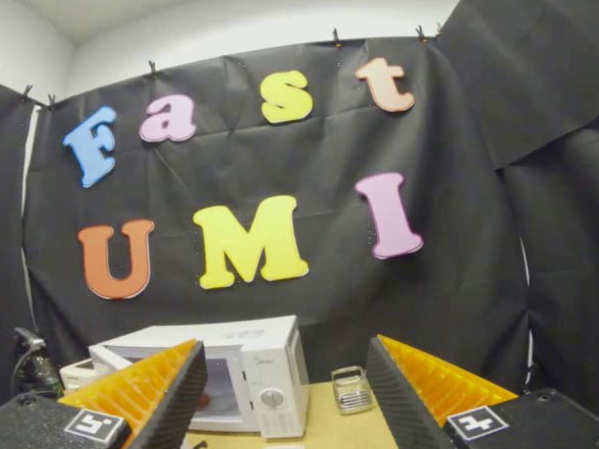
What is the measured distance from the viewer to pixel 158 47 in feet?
4.532

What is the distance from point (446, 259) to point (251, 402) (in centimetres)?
74.1

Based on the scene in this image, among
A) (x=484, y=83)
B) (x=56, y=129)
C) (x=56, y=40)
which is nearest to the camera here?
(x=484, y=83)

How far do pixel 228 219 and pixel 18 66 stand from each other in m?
1.579

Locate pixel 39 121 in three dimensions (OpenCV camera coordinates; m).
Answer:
(-1.112, -0.499, 1.001)

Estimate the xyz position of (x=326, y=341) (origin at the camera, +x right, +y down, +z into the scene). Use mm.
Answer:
(88, 410, 944)

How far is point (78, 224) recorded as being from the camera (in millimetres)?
988

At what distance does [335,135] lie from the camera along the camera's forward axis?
1064mm

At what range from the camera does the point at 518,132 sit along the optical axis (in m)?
0.803

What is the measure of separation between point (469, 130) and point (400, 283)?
640mm

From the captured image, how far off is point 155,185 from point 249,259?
17.51 inches

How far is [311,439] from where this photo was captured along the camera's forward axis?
522 millimetres

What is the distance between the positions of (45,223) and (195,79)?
2.860 feet

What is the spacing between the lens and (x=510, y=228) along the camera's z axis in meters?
0.906

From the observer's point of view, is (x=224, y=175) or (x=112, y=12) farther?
(x=112, y=12)

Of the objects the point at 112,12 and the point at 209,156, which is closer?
the point at 209,156

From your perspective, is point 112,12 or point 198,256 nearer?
point 198,256

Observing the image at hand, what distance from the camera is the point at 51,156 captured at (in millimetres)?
1002

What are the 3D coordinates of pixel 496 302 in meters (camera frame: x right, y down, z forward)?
(0.638, 0.288, 0.884)

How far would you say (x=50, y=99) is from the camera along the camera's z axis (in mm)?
1050

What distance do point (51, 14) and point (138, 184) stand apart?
62.94 inches

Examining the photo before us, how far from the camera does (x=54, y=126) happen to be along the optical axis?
1.028 m

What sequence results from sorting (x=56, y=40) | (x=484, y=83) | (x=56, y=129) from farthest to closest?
1. (x=56, y=40)
2. (x=56, y=129)
3. (x=484, y=83)
